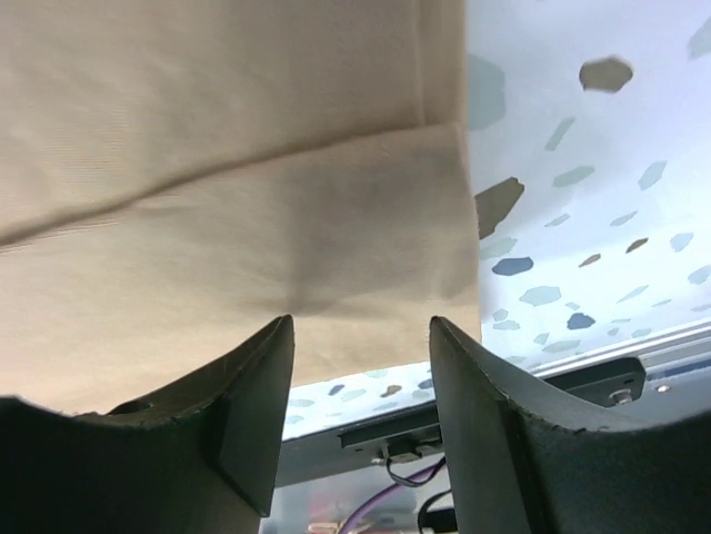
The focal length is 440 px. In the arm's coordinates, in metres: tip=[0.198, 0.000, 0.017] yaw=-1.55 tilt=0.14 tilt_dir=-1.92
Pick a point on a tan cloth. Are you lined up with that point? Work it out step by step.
Tan cloth: at (220, 166)
Spot straight below the gripper: (356, 297)
Gap right in the image ≈ -0.033 m
Gap up in the image ≈ 0.062 m
Image right, in the arm's axes = (cos(yaw), sin(yaw)) = (cos(-1.55), sin(-1.55)) = (0.021, -1.000)
Image up, in the arm's axes = (-sin(yaw), cos(yaw)) = (1.000, 0.021)
Move = gap right × image right + gap up × image up = -0.033 × (0.021, -1.000) + 0.062 × (1.000, 0.021) = (0.061, 0.034) m
New position = tip + move = (0.198, 0.000) + (0.061, 0.034) = (0.259, 0.034) m
Length of the move = √(0.061² + 0.034²) = 0.070 m
Lined up (within 0.02 m)? 0.070 ≥ 0.02, so no
